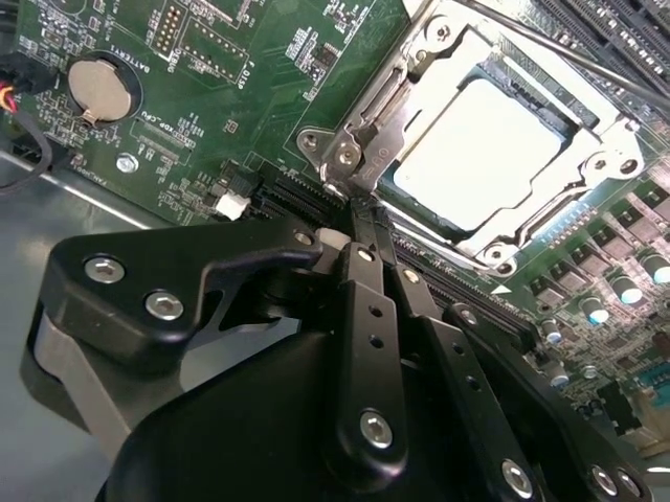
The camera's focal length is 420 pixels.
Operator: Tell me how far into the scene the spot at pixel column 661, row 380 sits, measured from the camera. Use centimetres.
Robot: 19.5 centimetres.
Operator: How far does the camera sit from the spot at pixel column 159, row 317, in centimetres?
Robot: The camera is 6.8 centimetres from the spot at pixel column 159, row 317.
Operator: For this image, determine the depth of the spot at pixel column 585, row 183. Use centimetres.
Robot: That's 14.0 centimetres.
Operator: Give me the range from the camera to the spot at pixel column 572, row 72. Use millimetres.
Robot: Roughly 124 millimetres from the viewpoint.
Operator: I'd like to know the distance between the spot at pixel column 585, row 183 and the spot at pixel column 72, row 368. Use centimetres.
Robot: ~15.4 centimetres
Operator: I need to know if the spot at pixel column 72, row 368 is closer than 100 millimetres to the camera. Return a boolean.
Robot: true
